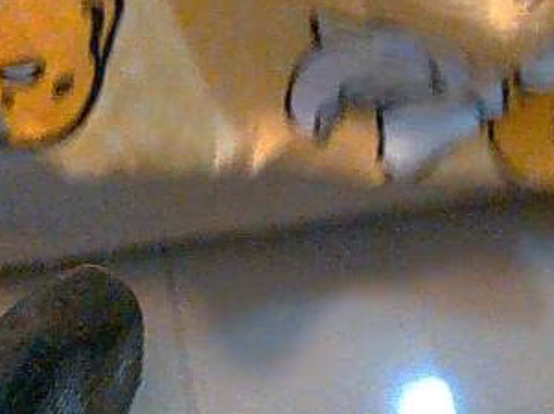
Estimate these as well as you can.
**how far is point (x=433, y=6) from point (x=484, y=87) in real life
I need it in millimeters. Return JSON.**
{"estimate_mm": 138}

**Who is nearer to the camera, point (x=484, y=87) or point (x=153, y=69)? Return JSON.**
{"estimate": "point (x=153, y=69)"}

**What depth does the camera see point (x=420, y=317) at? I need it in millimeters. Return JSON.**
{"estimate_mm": 814}

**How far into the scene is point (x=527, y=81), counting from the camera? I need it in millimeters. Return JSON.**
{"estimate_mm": 600}

